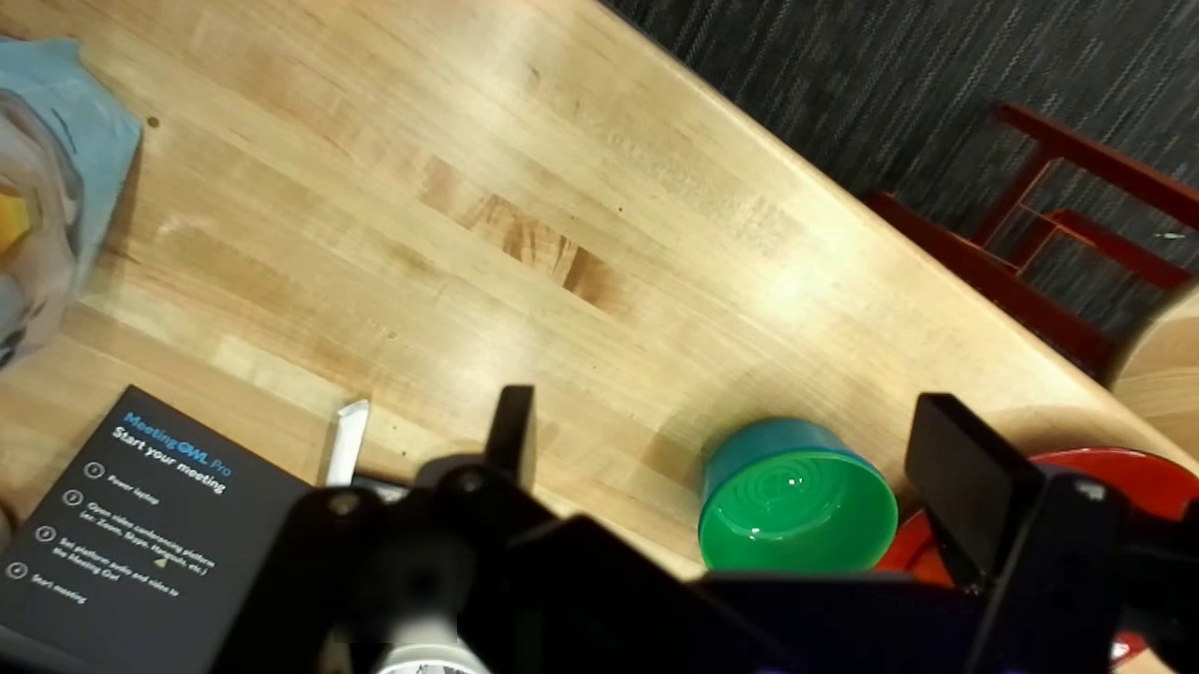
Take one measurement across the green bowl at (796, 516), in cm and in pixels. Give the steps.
True size ≈ 11.7 cm
Edges: (702, 491), (896, 500)
Apparent size = √((896 − 702)² + (500 − 491)²) = 194 px
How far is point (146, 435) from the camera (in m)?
0.420
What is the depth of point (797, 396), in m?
0.433
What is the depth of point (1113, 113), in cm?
133.0
